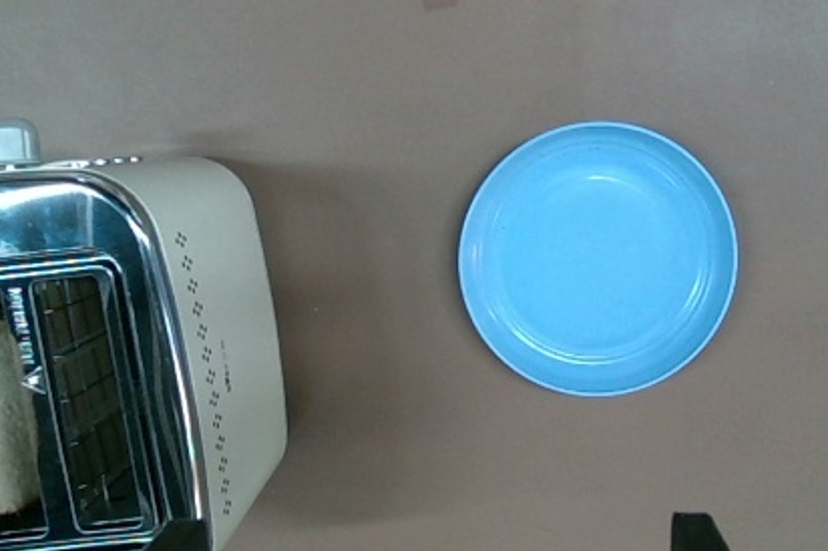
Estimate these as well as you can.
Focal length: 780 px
Q: Where should a robot be, right or left of the blue plate at (x=597, y=258), to push it away from the side edge of the picture it's nearest?
A: right
Q: Turned upside down, would this picture show the toaster on the gripper's left?
A: no
Q: Gust hitting the toaster on its centre-facing side: would it move left or right in the photo?
A: left
